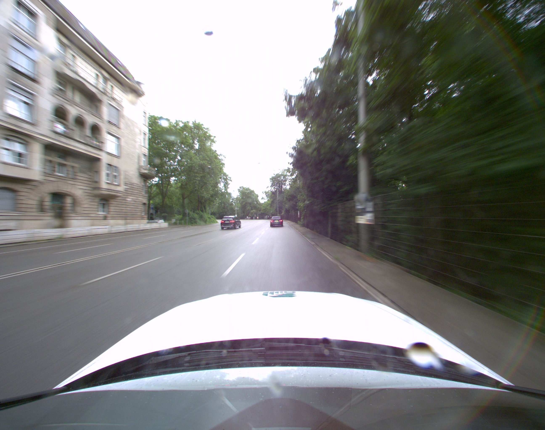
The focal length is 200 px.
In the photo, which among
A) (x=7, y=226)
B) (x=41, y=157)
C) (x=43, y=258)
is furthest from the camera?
(x=41, y=157)

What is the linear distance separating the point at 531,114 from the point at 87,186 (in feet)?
94.6

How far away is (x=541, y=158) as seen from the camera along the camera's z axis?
2255 millimetres

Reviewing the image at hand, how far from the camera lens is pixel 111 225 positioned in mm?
23628

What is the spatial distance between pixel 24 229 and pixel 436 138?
25.2 meters

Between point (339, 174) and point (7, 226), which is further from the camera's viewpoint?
point (7, 226)

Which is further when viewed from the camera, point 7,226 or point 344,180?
point 7,226

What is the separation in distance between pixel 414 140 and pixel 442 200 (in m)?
3.14

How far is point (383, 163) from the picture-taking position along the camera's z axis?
15.4ft

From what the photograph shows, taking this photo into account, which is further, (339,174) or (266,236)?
(266,236)

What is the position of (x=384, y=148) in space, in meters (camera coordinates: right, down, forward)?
(2.08, -1.24, 3.90)

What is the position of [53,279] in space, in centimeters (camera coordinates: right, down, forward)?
(-561, 163, 514)

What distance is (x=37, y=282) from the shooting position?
4941mm

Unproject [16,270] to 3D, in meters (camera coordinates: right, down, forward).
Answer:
(-7.86, 1.69, 6.17)

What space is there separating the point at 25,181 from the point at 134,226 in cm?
938

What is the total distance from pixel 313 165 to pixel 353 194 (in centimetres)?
260

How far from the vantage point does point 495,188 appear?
3.01 metres

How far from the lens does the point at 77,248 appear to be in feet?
34.6

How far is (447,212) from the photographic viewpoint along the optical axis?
16.7 feet

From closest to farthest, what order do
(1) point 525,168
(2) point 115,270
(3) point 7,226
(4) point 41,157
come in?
(1) point 525,168 → (2) point 115,270 → (3) point 7,226 → (4) point 41,157

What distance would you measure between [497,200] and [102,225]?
97.4ft

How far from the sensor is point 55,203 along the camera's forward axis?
18.2m

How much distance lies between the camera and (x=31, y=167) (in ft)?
50.9
